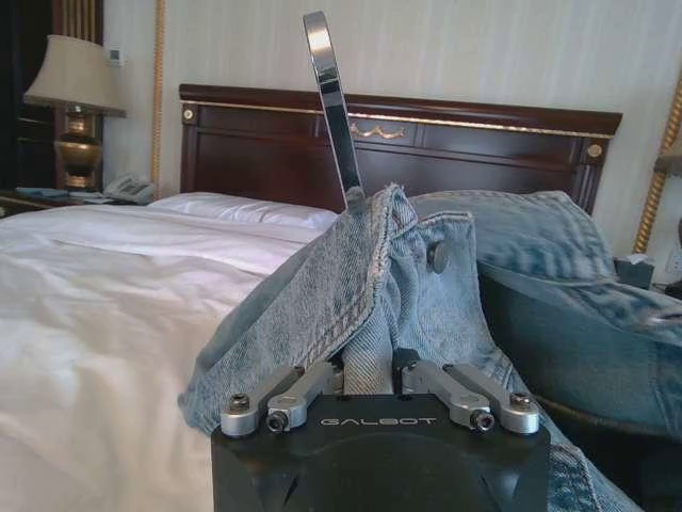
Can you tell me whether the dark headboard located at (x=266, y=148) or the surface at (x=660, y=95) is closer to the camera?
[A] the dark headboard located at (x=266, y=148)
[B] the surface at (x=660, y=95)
B
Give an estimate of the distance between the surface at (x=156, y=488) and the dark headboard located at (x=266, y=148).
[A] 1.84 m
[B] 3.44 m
A
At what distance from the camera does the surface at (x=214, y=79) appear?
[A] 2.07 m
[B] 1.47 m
A
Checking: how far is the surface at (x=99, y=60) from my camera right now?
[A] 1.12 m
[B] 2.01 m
B
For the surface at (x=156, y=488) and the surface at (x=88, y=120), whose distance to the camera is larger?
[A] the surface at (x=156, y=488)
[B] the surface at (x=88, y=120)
B
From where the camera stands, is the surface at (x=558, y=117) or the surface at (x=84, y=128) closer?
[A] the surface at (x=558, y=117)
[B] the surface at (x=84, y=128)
A
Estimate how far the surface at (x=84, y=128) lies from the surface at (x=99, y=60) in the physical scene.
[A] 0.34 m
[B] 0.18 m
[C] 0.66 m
A
